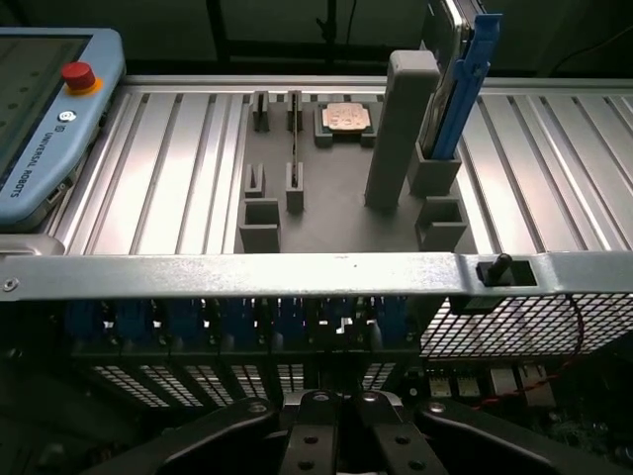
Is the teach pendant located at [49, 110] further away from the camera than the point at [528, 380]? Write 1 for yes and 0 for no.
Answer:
1
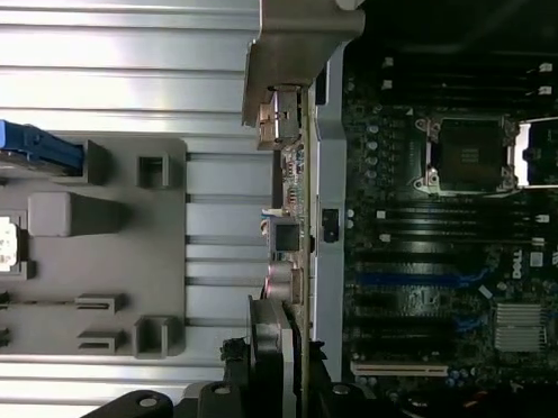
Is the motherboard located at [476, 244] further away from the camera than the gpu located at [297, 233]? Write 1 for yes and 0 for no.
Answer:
1
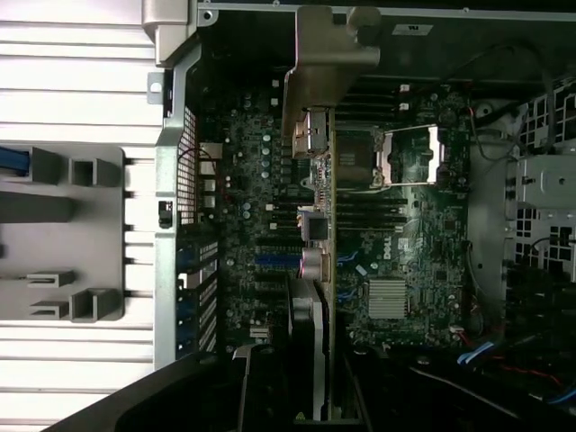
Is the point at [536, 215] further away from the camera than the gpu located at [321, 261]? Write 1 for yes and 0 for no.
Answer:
1
